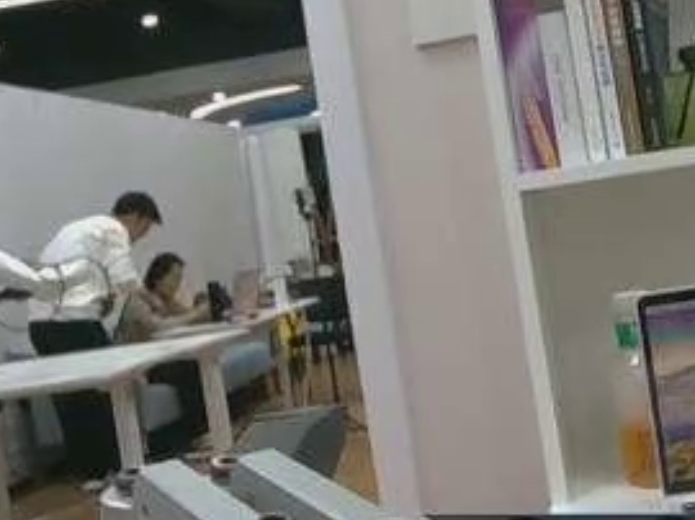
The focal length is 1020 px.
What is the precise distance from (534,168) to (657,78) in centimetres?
16.5

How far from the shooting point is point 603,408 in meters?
1.254

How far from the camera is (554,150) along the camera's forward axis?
42.37 inches

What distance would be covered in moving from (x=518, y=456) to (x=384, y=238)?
33.1 cm

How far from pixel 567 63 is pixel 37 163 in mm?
5384

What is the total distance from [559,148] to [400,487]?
1.679 feet

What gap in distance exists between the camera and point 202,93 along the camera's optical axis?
680.6cm

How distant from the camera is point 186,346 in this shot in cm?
391.5

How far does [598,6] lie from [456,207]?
0.351 meters

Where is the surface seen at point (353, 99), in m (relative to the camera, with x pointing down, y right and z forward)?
(-0.209, 0.010, 1.318)

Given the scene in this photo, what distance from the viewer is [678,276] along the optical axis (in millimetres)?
1216

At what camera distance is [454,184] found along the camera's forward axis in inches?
51.12

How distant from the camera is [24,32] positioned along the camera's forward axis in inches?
297.44

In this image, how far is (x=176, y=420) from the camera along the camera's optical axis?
5.610 metres

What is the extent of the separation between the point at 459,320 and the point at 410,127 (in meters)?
0.258

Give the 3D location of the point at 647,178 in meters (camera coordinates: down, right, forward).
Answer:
(-0.100, 0.372, 1.219)

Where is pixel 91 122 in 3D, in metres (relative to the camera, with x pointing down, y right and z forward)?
(-0.870, -1.567, 6.605)

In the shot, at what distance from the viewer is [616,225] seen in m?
1.234
